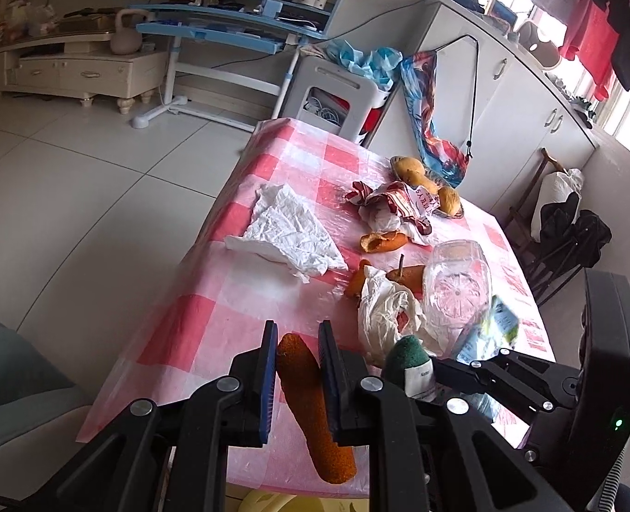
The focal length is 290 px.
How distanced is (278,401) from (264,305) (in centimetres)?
6.9

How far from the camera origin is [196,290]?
7.14 inches

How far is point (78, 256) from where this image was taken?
1.799ft

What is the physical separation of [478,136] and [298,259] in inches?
51.79

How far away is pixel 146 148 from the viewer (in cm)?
92.9

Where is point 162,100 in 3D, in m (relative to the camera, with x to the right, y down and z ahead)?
(-0.756, -0.796, 1.141)

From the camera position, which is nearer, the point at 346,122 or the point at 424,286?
the point at 424,286

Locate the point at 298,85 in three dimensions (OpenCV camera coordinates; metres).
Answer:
(-0.057, -0.729, 1.062)

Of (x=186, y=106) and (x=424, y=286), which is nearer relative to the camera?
(x=424, y=286)

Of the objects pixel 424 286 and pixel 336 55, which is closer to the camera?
pixel 424 286

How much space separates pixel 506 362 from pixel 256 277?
0.648 feet

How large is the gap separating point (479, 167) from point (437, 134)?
0.973 feet

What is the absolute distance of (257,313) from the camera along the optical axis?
0.191 metres

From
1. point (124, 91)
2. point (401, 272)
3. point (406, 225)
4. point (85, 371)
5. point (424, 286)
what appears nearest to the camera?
point (424, 286)

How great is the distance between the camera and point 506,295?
0.354 meters

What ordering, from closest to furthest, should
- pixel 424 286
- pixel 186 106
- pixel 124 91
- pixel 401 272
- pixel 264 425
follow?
pixel 264 425
pixel 424 286
pixel 401 272
pixel 124 91
pixel 186 106

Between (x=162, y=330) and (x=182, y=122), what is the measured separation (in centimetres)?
130.7

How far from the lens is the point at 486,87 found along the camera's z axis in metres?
0.921

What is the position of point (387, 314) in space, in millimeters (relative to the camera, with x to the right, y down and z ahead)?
(51, 41, 193)

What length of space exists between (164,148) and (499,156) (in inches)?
60.41

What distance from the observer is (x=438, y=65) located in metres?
0.908

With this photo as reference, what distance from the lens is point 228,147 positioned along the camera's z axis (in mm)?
1122

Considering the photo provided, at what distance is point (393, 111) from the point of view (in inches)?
42.93
